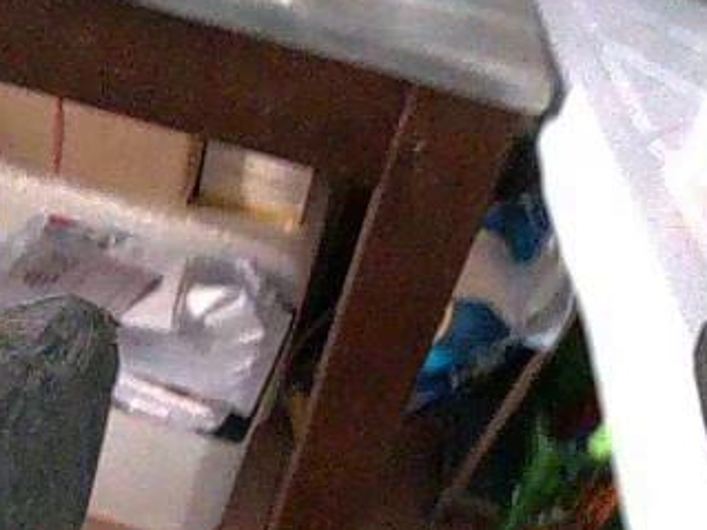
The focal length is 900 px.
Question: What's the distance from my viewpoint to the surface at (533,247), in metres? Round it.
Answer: 0.90 metres.

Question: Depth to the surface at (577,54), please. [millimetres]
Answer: 507 millimetres.

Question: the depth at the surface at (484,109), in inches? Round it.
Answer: 19 inches.

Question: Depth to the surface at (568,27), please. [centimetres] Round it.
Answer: 55 centimetres.

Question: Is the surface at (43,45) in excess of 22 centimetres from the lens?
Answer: Yes.

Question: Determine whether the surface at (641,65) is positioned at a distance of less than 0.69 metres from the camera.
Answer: Yes.

